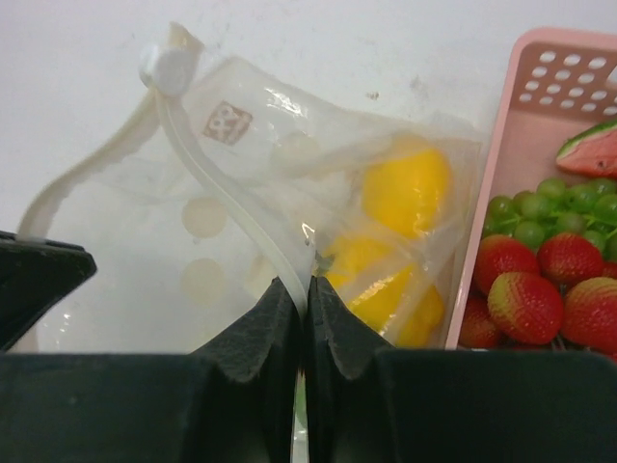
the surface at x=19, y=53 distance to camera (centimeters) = 45
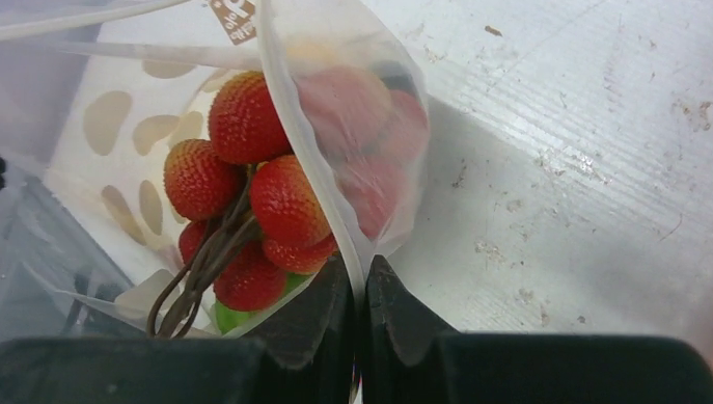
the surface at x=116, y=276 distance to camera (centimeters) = 44
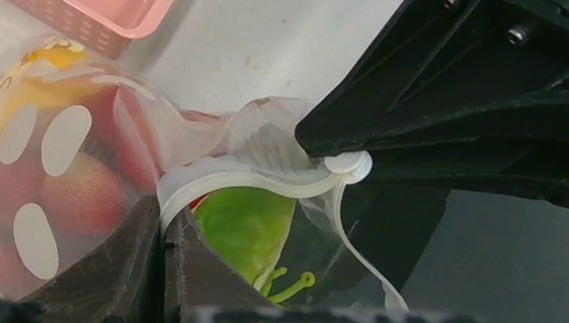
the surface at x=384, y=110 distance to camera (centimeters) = 20
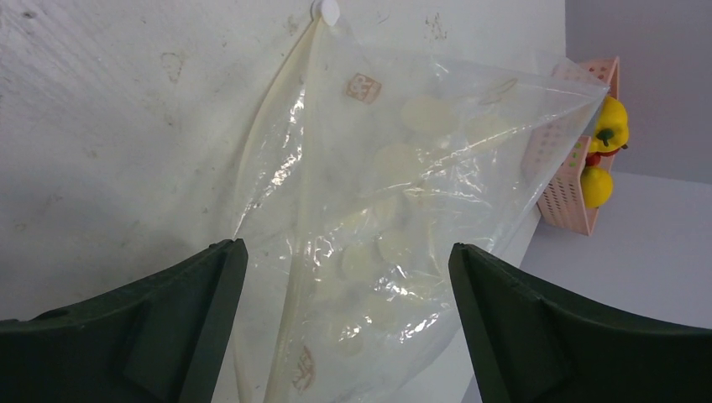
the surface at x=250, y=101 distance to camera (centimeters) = 20
